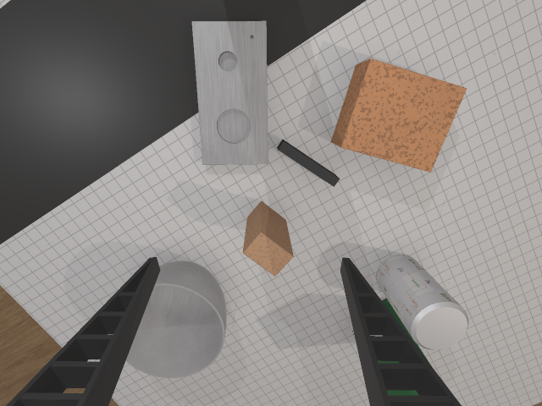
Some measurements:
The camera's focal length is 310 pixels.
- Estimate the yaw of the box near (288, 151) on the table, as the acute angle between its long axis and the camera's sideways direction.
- 33°
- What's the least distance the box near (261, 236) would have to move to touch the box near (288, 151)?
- 7.2 centimeters
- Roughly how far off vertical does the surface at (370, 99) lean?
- 90°
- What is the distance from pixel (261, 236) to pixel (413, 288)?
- 20.5 centimeters
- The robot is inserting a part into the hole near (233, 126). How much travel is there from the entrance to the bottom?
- 0.5 centimeters
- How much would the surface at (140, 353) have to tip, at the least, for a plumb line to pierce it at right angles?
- 87°
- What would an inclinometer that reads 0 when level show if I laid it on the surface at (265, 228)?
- 90°
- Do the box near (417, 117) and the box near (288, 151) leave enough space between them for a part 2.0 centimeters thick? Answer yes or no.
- Yes
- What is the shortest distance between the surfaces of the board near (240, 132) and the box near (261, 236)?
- 5.3 centimeters
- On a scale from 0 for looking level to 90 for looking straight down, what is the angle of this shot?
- 72°
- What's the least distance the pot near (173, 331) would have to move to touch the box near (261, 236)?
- 8.4 centimeters
